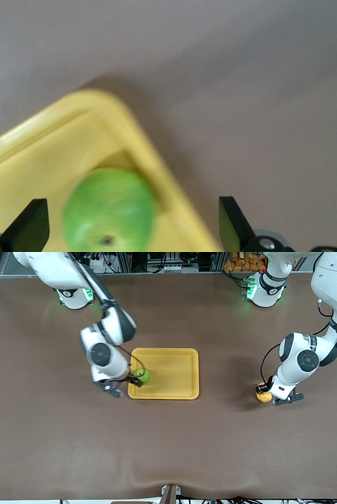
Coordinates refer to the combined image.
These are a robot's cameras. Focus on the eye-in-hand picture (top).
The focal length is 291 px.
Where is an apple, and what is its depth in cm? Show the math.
Pixel: (110, 219)
Opposite edges: (63, 212), (153, 227)
Apparent size = √((153 - 63)² + (227 - 212)²) = 91 px
True size ≈ 7.5 cm
Depth = focal length · true size / apparent size = 291 · 7.5 / 91 = 24.0 cm
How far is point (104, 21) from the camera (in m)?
0.23
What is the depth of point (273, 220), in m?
0.29
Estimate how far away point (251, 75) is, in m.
0.25
